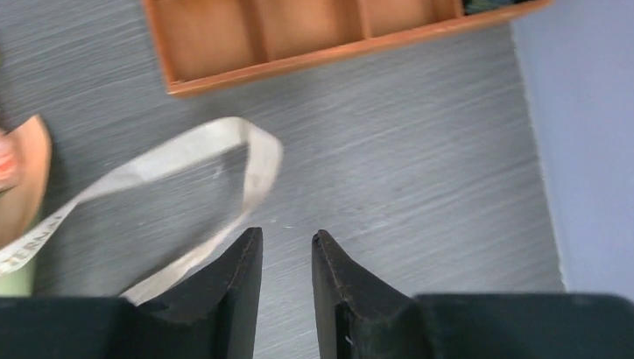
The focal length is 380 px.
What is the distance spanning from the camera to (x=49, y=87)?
1.058ft

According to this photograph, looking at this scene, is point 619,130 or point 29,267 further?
point 619,130

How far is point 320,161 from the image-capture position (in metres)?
0.379

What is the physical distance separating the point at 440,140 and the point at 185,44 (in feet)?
0.873

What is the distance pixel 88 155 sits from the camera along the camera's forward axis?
335mm

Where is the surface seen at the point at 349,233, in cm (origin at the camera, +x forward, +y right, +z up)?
(39.4, 3.3, -5.6)

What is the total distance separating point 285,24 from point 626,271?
0.412 m

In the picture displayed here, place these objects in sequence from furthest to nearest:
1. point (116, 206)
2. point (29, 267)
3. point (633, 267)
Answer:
point (633, 267) → point (116, 206) → point (29, 267)

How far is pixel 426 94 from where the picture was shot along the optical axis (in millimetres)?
392

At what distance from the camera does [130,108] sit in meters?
0.338

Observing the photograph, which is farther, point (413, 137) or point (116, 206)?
point (413, 137)

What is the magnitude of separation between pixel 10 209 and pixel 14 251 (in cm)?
6.5

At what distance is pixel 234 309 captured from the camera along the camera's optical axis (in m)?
0.078

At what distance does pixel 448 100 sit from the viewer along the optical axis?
397mm

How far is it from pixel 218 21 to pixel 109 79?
112mm

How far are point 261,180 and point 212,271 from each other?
0.901 feet

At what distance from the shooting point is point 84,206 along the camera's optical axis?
340mm

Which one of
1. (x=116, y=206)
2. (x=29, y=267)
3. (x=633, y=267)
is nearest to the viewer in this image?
(x=29, y=267)

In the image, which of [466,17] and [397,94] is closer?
[466,17]

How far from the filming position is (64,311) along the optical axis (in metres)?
0.032

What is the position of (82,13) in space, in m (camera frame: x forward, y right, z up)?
(0.321, -0.205, 0.146)

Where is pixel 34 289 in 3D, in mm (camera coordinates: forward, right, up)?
(339, -270, -105)

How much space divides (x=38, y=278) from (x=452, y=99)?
44.3cm
